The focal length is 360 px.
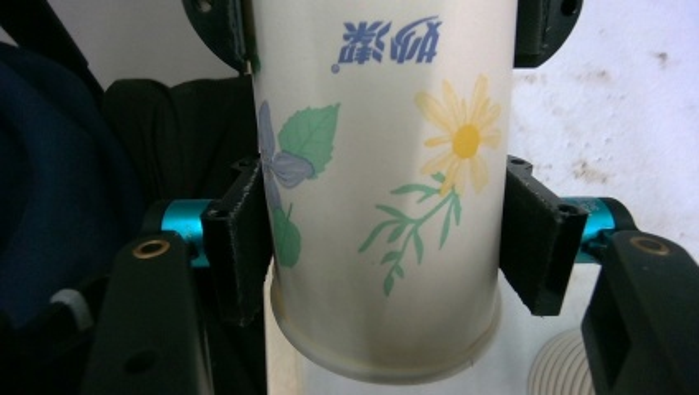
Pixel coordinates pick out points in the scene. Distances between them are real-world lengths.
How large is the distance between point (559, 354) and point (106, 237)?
259mm

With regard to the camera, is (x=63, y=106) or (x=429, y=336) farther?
(x=63, y=106)

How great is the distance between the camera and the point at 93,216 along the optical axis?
218 mm

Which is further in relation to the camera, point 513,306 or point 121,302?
point 513,306

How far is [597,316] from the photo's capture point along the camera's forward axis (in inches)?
2.79

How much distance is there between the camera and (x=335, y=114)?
0.068 metres

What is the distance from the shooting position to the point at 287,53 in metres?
0.068

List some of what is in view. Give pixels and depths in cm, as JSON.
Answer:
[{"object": "paper cup", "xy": [383, 190], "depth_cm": 7.1}]

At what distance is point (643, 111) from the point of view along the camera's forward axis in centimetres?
23.0

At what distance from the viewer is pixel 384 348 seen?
8.2 centimetres

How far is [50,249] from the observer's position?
192 millimetres

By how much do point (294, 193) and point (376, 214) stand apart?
0.72 inches

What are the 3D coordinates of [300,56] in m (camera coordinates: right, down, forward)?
(-0.009, -0.026, 0.067)

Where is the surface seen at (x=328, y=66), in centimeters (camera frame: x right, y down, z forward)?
(-0.4, -2.4, 6.5)

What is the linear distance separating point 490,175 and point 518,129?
162 millimetres

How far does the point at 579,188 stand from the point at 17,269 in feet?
1.009

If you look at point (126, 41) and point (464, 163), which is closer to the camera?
point (464, 163)

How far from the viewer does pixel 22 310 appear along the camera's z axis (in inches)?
7.08
